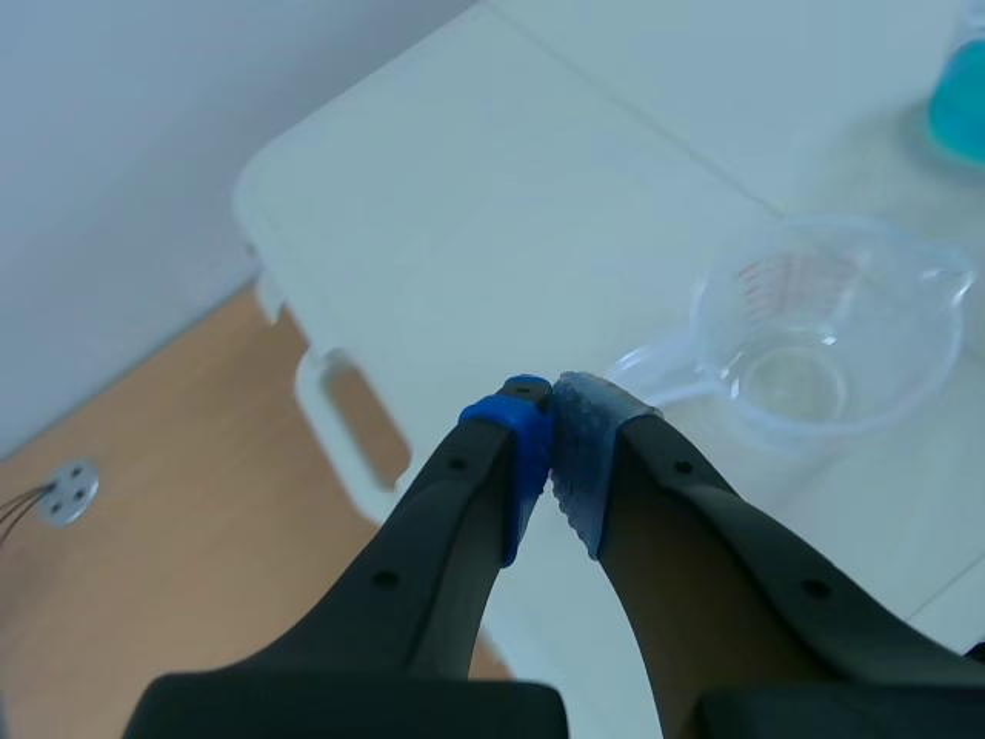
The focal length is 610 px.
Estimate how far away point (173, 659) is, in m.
0.549
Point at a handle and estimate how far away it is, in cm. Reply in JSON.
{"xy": [662, 373], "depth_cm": 23.8}
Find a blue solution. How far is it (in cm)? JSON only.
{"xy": [959, 99], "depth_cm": 32.3}
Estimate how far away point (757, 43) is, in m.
0.407
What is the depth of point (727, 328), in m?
0.295
